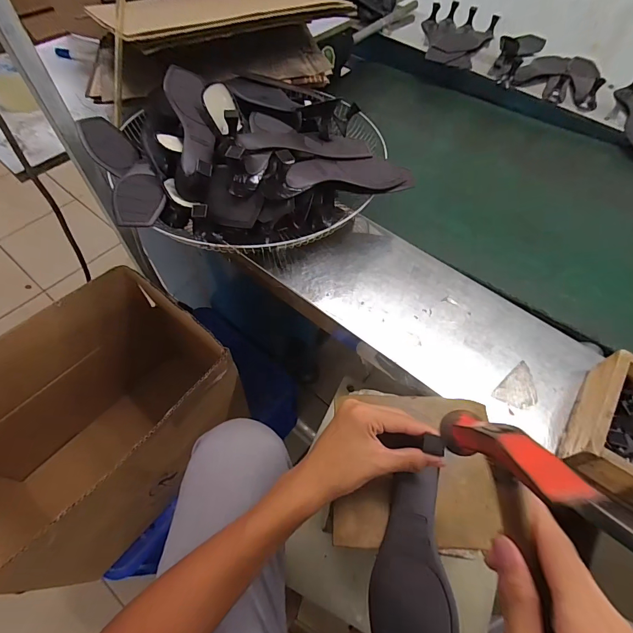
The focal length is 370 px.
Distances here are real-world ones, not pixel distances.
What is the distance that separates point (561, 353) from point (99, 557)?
85.8 centimetres

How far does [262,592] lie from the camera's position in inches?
15.76

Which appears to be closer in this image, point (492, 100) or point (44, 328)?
point (44, 328)

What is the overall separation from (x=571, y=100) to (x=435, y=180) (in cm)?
41.8

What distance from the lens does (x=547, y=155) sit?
0.78m

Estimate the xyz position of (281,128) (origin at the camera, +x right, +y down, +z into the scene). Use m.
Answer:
(-0.051, -0.277, 0.545)

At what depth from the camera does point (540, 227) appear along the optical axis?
0.68 m

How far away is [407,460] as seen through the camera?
0.34m

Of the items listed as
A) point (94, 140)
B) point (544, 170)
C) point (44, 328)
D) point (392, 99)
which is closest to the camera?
point (94, 140)

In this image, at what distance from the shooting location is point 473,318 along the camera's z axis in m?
0.53

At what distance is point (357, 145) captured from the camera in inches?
21.80

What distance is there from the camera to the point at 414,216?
692mm

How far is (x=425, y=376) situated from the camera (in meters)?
0.48

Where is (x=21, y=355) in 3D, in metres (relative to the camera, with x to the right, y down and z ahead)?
(-0.533, 0.070, 0.670)

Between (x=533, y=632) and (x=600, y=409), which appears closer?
(x=533, y=632)

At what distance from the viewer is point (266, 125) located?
1.783 ft

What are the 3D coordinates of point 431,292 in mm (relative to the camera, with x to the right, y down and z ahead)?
(171, -36, 551)

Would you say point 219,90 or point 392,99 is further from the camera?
point 392,99

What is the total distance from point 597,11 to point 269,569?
1994 millimetres

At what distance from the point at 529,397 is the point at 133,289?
29.28 inches

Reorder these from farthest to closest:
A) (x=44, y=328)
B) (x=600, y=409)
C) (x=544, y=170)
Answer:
(x=544, y=170) → (x=44, y=328) → (x=600, y=409)

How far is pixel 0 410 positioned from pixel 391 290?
73.5cm

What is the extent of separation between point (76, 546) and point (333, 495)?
50.5 cm
